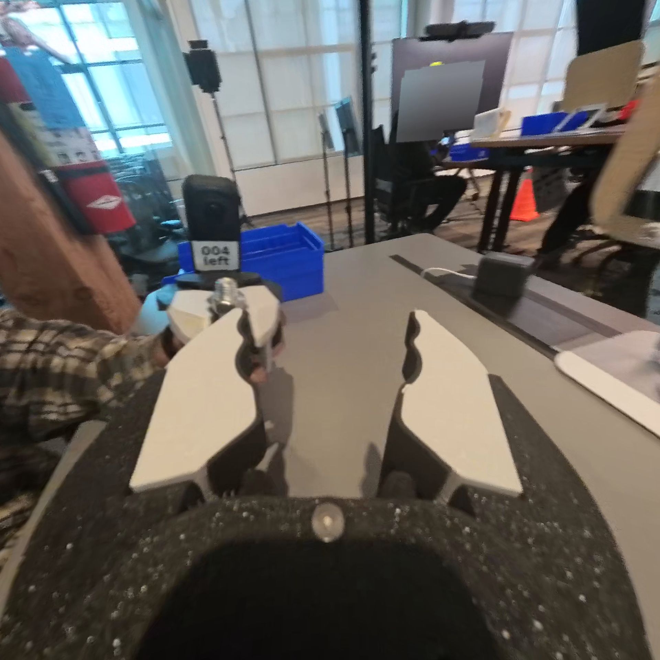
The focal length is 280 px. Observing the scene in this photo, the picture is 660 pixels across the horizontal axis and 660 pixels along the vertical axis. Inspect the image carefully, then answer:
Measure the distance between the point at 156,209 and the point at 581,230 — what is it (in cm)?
409.1

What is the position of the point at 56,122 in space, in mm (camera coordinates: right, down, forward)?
(-509, -386, 516)

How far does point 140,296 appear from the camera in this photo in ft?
7.27

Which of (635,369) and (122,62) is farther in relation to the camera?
(122,62)

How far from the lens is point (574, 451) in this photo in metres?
0.25

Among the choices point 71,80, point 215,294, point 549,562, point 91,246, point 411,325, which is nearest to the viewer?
point 549,562

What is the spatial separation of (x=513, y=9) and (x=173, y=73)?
17.483ft

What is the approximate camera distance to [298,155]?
4.60 metres

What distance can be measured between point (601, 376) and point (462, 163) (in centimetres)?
230.1

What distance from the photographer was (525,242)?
8.627 feet

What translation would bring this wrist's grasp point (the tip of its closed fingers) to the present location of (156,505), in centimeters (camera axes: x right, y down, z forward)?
(-3.4, 4.4, -8.9)

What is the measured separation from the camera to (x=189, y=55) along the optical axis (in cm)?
248.9

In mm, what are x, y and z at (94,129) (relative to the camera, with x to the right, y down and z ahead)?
(-3050, -2588, 3579)

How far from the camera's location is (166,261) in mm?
2140

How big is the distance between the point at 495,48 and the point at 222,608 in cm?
542.8

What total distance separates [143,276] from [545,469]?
273.8cm

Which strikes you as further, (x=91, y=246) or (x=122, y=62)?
(x=122, y=62)

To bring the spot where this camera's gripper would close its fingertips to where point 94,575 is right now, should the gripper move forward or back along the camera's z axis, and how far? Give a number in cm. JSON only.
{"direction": "back", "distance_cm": 9.8}

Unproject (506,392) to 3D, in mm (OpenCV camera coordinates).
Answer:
(52, 18, 82)

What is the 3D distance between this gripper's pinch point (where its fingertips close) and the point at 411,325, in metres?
0.04

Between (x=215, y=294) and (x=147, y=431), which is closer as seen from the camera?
(x=147, y=431)

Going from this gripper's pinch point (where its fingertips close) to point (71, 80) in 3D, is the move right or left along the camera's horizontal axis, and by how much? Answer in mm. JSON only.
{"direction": "left", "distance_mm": 3114}

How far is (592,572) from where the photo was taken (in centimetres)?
4.7

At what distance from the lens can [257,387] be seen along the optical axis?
365mm

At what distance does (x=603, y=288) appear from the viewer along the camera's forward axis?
1.71 metres

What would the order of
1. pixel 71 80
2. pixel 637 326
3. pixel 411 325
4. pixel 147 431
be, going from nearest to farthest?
pixel 147 431
pixel 411 325
pixel 637 326
pixel 71 80

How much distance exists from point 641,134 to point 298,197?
5161 millimetres
